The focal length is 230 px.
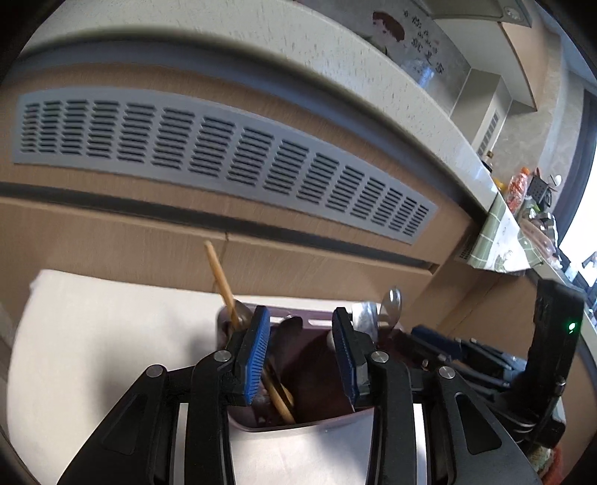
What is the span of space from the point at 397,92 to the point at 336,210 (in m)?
0.154

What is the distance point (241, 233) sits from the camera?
260 millimetres

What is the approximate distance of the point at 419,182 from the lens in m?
0.279

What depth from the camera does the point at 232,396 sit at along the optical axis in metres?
0.065

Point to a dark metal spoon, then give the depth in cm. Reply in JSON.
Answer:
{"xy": [290, 324], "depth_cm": 16.1}

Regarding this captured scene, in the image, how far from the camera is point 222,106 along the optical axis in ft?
0.522

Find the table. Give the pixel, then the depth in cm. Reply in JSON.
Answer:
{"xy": [112, 336], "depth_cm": 17.2}

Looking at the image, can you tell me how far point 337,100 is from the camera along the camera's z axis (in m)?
0.184

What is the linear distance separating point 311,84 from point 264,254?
7.81 inches

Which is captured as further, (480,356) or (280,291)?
(280,291)

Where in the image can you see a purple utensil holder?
(299, 424)

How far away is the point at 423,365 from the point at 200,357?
21.5cm

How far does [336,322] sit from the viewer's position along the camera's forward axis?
0.110m

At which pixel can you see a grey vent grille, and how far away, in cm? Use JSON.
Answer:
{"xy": [224, 149], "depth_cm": 18.4}

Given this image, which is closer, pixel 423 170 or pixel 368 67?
pixel 368 67

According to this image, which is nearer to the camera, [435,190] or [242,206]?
[242,206]

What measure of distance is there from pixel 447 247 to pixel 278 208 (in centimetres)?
37.5

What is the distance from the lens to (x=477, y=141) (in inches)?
28.07

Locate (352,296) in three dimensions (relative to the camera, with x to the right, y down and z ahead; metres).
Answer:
(0.095, 0.079, 0.398)

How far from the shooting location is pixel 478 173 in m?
0.268

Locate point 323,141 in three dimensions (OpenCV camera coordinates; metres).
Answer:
(0.024, -0.110, 0.208)
